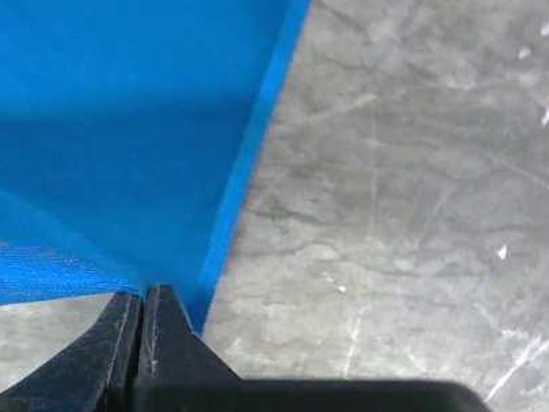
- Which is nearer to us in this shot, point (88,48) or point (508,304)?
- point (88,48)
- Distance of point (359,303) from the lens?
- 29.9 centimetres
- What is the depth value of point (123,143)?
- 26.4 centimetres
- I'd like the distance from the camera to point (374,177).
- 29.1 centimetres
